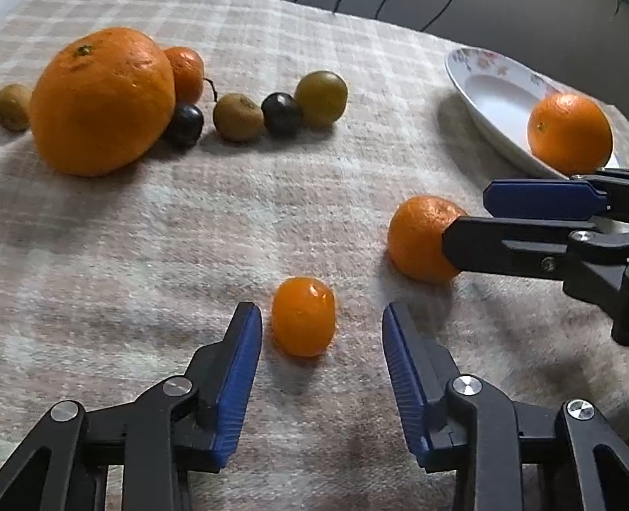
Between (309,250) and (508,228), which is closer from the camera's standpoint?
(508,228)

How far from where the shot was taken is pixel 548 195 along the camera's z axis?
157 mm

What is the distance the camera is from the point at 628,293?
6.9 cm

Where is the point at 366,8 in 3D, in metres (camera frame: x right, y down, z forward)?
(0.075, -0.352, 0.472)

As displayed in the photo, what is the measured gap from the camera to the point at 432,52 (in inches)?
13.68

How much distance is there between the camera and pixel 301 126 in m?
0.22

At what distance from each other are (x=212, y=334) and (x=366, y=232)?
87 mm

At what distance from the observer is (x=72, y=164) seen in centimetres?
14.1

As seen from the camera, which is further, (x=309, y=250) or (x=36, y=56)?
(x=36, y=56)

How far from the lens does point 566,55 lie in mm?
526

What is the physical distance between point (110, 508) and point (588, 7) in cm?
80.9

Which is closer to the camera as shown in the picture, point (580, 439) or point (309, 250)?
point (580, 439)

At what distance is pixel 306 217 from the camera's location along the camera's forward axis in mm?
180

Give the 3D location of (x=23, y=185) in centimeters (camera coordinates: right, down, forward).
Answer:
(-14.0, -2.9, 14.6)

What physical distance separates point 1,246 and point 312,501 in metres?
0.16

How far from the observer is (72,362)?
0.11 meters

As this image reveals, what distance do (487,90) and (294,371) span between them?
0.29 meters

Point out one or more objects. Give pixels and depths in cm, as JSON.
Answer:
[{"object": "soft checked blanket", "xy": [15, 267], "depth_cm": 12.5}, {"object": "small oval orange fruit", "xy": [303, 316], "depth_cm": 13.3}]
